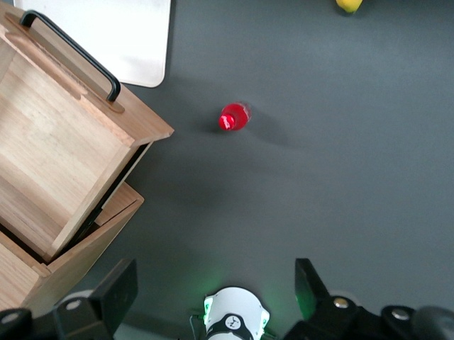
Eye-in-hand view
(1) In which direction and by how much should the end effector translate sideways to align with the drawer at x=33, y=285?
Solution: It comes to 29.8 centimeters left.
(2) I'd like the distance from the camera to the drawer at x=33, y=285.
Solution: Estimated at 42.1 centimeters.
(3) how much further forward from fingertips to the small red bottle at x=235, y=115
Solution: The small red bottle at x=235, y=115 is 34.4 centimeters ahead.
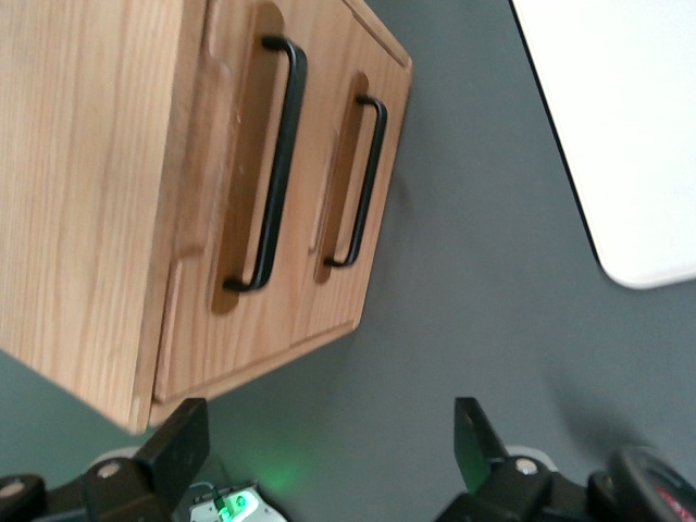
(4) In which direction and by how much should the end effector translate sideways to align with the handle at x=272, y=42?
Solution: It comes to 4.1 centimeters left.
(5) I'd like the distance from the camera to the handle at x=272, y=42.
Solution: Estimated at 26.0 centimeters.
